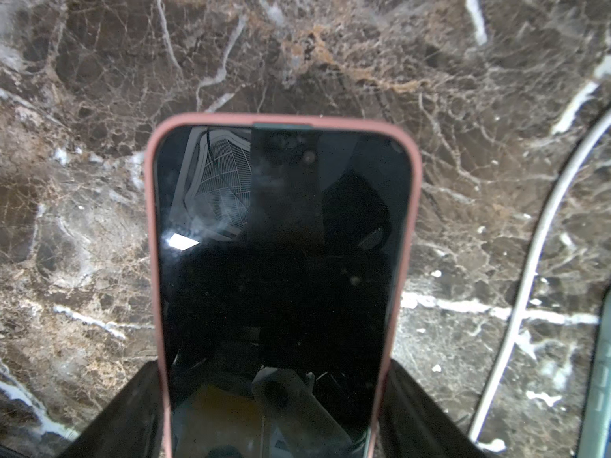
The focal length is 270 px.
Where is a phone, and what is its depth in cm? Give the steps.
Position in the image: (270, 298)
Opposite edges: (152, 289), (401, 289)
Span in the image = 401 - 152 = 249 px
Real span ~ 8.2 cm
Distance = focal length * real span / span in the image = 270 * 8.2 / 249 = 8.9 cm
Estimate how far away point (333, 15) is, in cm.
12.7
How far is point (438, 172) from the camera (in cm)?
13.5
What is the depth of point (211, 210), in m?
0.084
